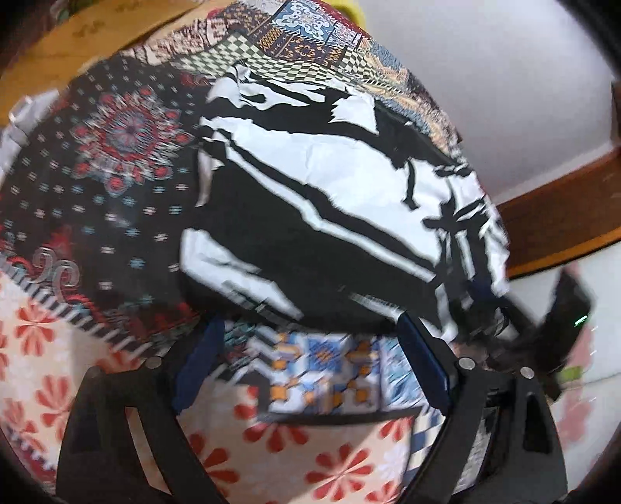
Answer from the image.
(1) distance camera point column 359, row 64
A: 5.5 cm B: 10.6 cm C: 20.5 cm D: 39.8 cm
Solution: D
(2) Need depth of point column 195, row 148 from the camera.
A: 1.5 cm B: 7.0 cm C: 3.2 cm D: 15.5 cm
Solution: D
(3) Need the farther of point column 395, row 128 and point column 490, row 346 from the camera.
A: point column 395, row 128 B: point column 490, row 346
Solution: A
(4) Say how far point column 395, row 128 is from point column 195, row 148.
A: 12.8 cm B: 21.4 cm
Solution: B
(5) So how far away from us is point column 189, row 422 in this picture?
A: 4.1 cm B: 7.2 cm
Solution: B
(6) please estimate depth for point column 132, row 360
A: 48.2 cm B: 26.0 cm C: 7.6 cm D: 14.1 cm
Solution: C
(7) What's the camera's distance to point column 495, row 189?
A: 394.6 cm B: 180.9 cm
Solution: B
